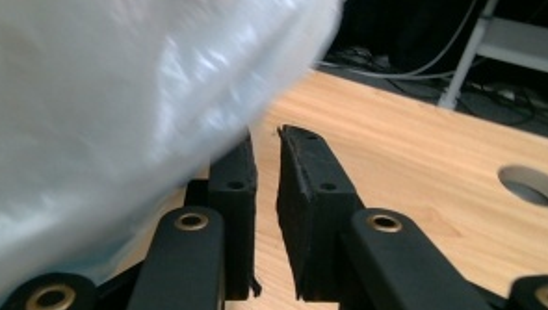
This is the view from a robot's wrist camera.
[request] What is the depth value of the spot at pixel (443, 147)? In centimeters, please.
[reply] 36.6
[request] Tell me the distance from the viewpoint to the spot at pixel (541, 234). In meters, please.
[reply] 0.294
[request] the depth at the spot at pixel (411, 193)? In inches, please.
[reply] 12.3
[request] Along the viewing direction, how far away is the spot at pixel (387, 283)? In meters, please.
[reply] 0.060
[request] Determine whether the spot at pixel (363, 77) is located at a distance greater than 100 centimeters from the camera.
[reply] yes
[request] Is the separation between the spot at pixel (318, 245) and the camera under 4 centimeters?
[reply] no
